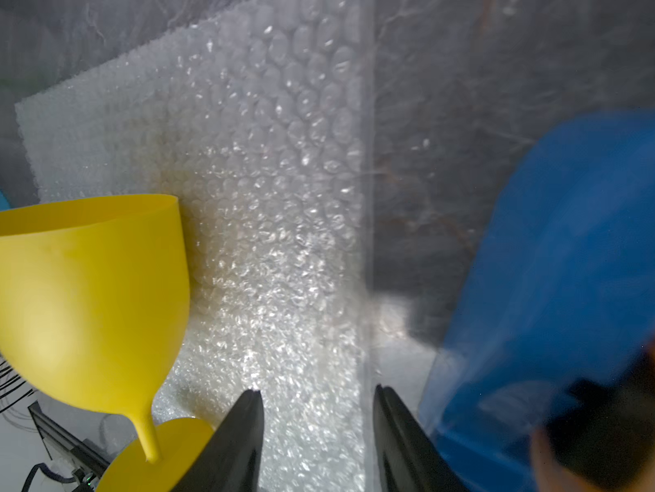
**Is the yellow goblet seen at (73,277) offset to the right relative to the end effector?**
No.

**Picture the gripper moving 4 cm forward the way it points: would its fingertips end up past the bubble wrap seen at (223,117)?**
No.

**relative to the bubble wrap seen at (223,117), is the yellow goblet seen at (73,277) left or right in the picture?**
left

